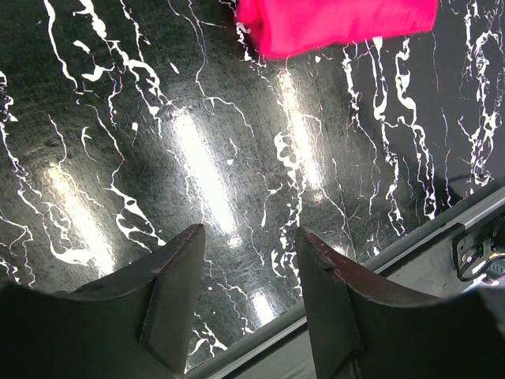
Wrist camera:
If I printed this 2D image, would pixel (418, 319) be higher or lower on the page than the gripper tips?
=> Pixel (418, 319) is lower in the 2D image.
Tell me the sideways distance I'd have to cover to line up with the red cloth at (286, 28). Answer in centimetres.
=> It comes to 2.8 centimetres to the right.
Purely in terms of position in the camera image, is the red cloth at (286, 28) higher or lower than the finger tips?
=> In the camera image, the red cloth at (286, 28) appears higher than the finger tips.
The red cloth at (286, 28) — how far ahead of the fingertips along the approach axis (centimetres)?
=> It's 18.2 centimetres.
